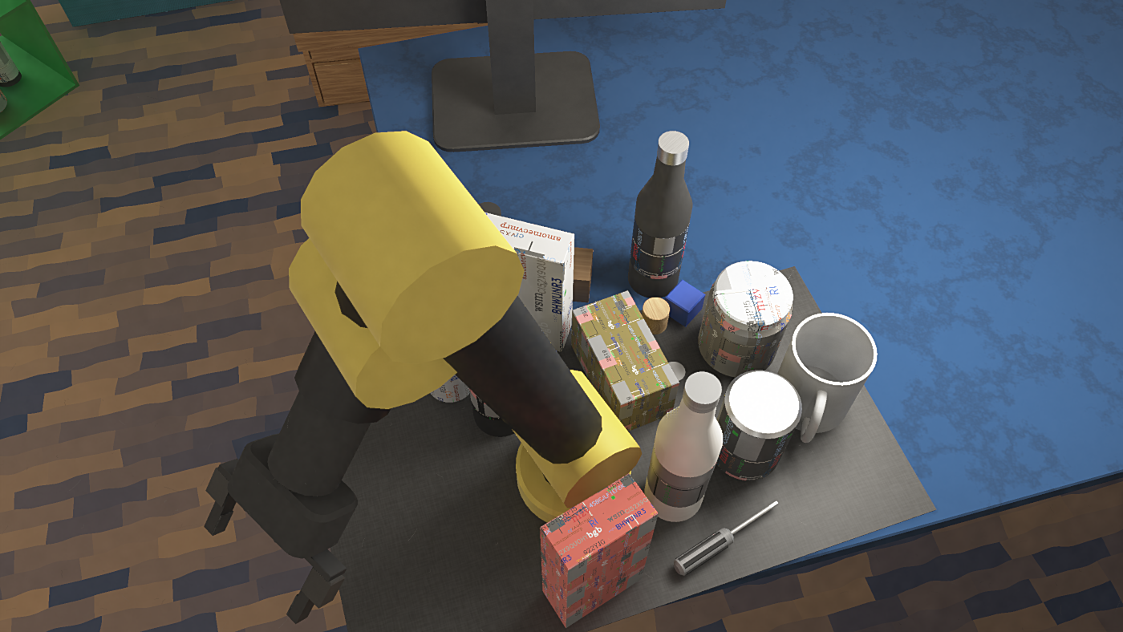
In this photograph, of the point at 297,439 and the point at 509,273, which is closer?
the point at 509,273

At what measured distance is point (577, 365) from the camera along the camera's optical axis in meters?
1.035

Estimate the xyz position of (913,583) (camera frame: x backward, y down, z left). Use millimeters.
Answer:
(-1643, 475, -624)

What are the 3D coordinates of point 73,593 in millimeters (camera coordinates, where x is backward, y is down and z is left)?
(-1626, 488, 857)

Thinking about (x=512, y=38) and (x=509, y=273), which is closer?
(x=509, y=273)

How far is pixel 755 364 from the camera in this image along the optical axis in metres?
0.999

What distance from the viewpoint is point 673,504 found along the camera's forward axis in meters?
0.898

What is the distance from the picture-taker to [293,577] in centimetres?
164.4

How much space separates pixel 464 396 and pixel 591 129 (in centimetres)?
42.0

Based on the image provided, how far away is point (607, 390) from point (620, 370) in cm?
2.7

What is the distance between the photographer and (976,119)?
1244 millimetres

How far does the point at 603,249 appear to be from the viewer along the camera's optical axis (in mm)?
1124

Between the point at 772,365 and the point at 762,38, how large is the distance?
0.541m

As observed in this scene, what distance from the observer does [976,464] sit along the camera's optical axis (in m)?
0.974

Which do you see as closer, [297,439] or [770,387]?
[297,439]

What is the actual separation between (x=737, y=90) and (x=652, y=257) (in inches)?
14.93

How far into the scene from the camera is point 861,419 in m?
1.001

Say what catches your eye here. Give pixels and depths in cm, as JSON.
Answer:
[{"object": "cylinder", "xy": [656, 314], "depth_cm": 103.3}, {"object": "can", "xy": [756, 423], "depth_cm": 87.5}]
